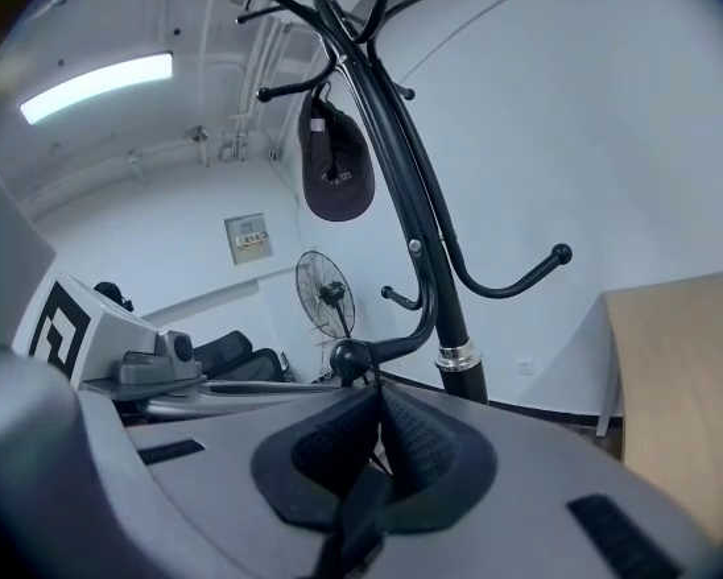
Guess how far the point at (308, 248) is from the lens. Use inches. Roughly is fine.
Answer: 104 in.
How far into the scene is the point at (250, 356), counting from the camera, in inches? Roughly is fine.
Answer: 37 in.
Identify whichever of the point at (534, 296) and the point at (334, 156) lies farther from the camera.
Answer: The point at (534, 296).
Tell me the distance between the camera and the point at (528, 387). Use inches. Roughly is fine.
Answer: 35 in.
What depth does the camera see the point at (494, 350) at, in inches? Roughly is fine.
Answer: 41 in.
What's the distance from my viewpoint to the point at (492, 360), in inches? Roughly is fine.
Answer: 42 in.
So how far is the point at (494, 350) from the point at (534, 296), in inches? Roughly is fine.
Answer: 17 in.
